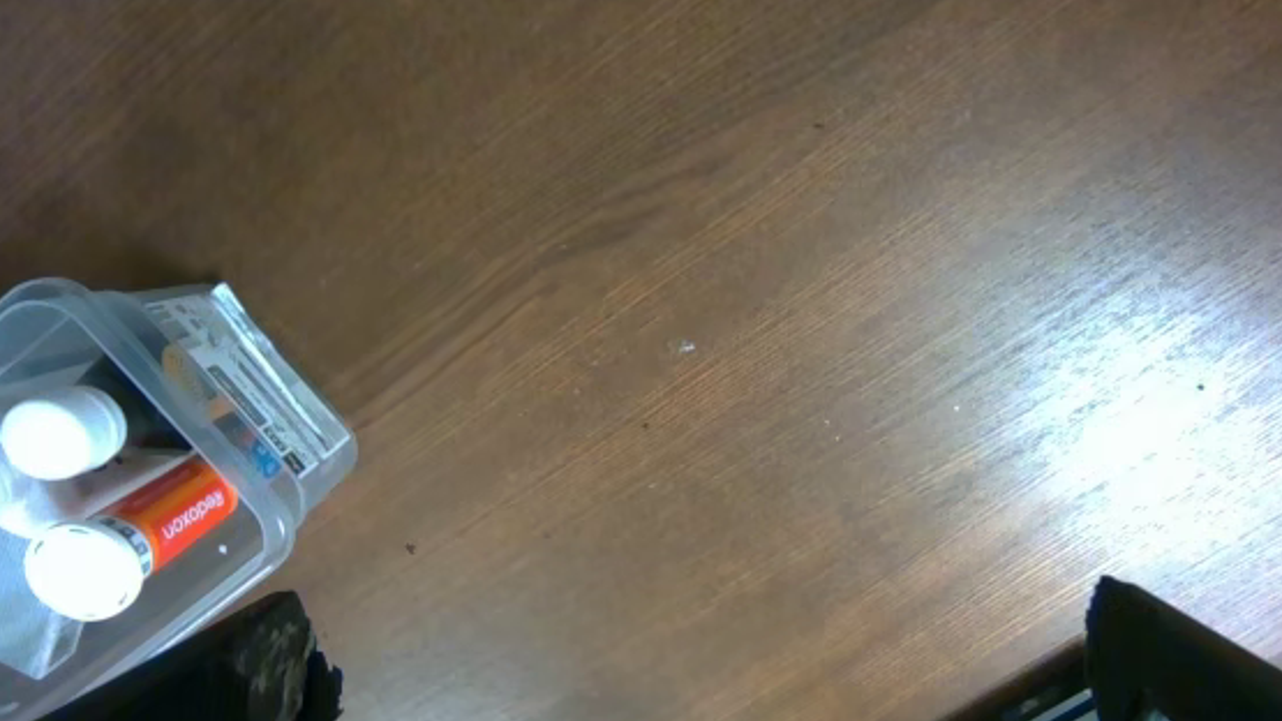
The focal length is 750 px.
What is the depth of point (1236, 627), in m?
0.390
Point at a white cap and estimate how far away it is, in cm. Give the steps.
Position in the image: (63, 430)
Opposite edges: (50, 392), (77, 473)
Apparent size = √((77 - 50)² + (473 - 392)²) = 85 px
Real size ≈ 2.9 cm
Depth = focal length × real size / apparent size = 750 × 2.9 / 85 = 25.6 cm
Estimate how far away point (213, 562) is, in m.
0.331
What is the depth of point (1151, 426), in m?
0.365
